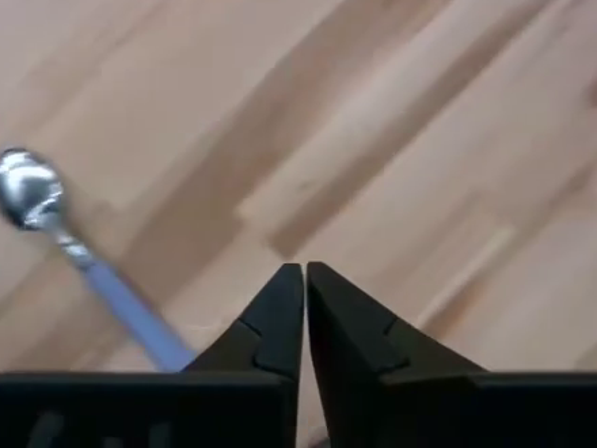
Query: Which direction, right or left, must x grow across the image so that the spoon at (27, 192) gets a smaller x than the blue handle at (166, 348)?
Result: right
Query: Copying the photo's arrangement of the spoon at (27, 192) and the blue handle at (166, 348) onto a shelf, which side would the spoon at (27, 192) occupy, right or left?
Result: left
